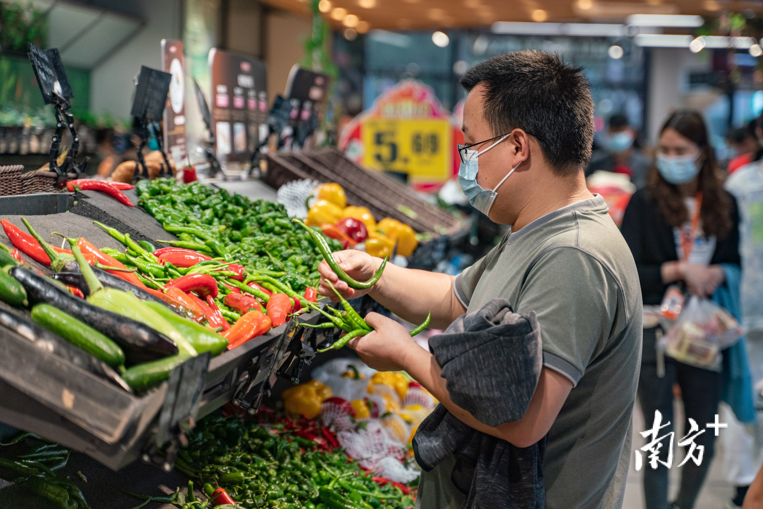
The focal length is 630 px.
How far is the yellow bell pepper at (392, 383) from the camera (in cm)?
347.1
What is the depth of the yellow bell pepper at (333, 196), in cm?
357.2
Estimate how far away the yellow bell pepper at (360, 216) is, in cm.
351.2
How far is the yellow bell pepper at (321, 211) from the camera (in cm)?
331.2
